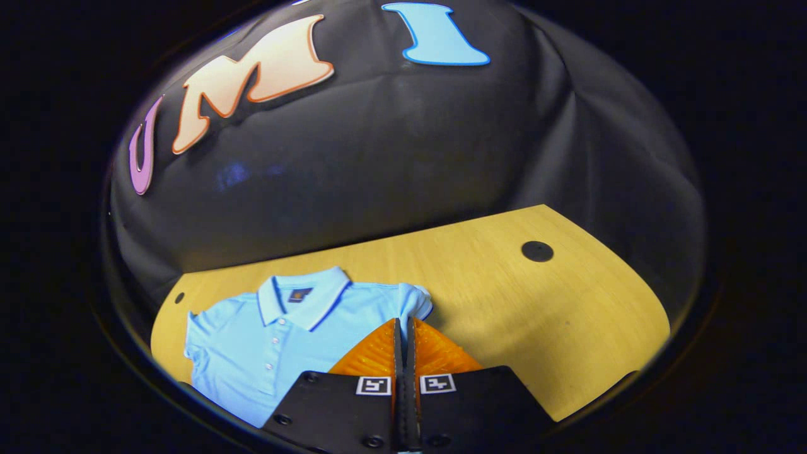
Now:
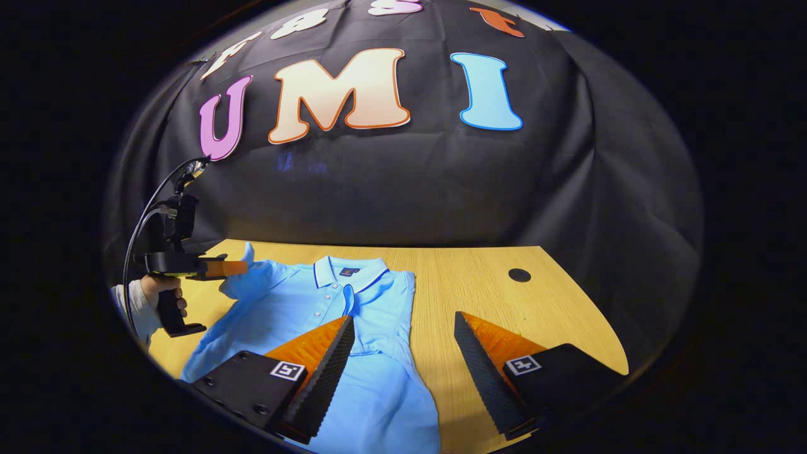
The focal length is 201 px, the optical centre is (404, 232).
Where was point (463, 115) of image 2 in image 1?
[407, 53]
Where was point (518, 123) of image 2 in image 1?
[484, 58]
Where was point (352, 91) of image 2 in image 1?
[256, 65]
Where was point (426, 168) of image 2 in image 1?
[368, 125]
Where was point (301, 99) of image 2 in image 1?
[202, 95]
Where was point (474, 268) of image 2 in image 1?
[472, 254]
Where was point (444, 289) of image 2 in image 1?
[436, 299]
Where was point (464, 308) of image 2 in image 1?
[471, 323]
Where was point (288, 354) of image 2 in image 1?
on the gripper
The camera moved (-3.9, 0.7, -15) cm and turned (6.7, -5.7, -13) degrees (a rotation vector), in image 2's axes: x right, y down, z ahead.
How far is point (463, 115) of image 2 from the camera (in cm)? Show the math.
In image 1: (407, 53)
Lens distortion: too large to triangulate
Depth: about 38.3 cm
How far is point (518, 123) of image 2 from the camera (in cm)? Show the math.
In image 1: (484, 58)
Lens distortion: too large to triangulate
Depth: about 38.0 cm
